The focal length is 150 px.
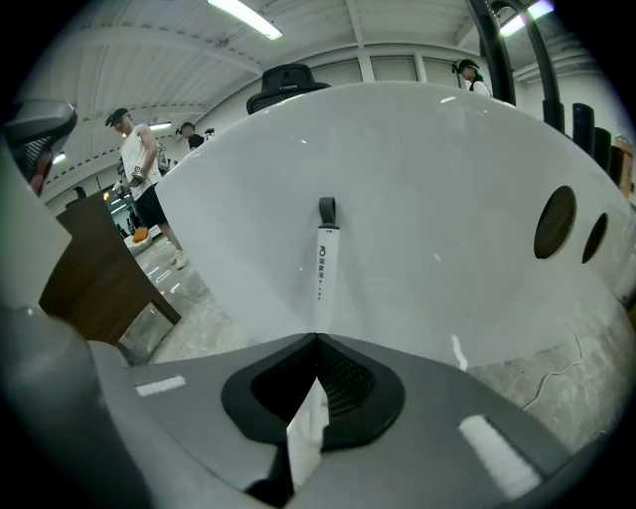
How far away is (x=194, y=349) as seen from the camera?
47.0 cm

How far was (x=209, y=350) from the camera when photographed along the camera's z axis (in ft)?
1.536

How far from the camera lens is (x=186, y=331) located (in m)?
0.547

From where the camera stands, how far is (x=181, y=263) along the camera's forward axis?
111.5cm
